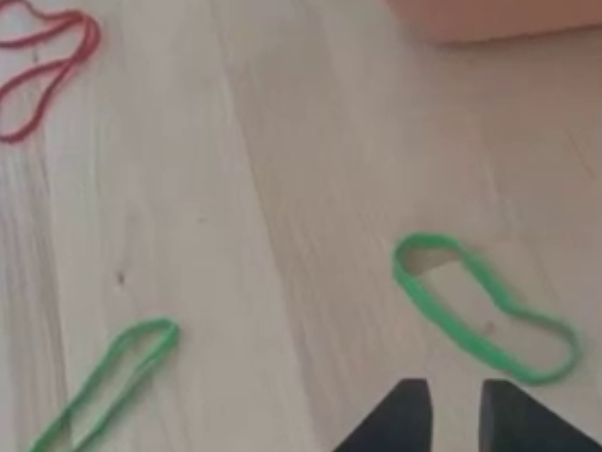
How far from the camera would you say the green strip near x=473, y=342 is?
244mm
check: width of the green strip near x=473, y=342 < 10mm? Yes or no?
no
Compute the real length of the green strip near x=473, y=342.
76mm
